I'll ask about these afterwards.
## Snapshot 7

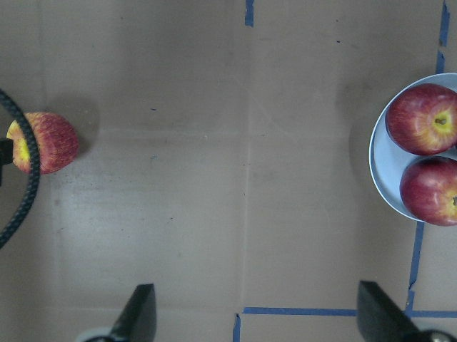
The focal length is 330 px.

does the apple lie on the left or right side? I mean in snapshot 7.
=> right
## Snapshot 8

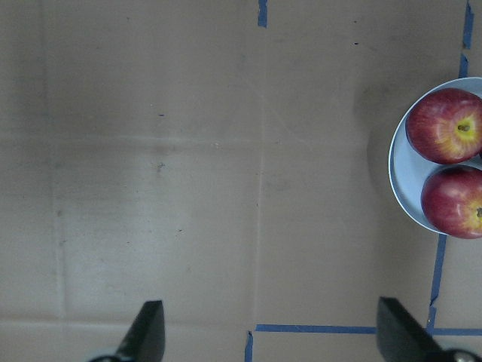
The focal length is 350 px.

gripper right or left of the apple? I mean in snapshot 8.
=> left
